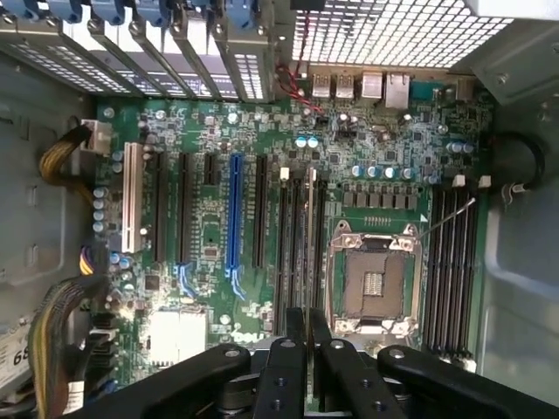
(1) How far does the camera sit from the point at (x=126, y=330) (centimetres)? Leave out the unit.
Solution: 28.6
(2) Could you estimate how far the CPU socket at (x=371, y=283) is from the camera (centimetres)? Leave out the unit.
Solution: 28.2
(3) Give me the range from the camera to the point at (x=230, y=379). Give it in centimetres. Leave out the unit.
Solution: 9.4
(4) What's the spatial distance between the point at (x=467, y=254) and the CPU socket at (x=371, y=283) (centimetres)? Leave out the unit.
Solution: 8.2
